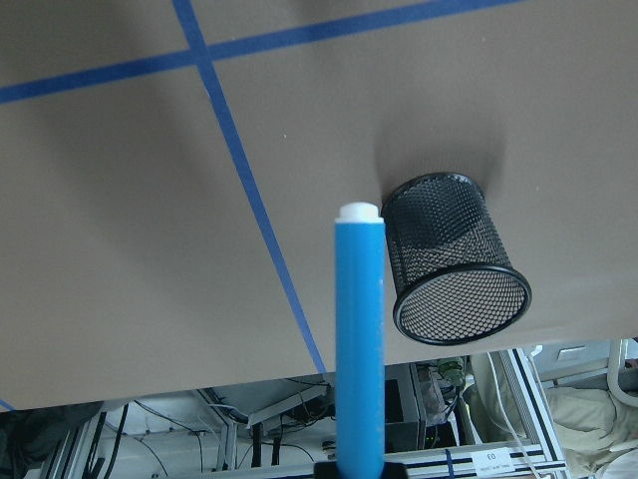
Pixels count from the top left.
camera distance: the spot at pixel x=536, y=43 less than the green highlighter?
I can't tell, because I don't see any green highlighter.

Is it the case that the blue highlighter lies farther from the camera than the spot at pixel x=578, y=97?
No.

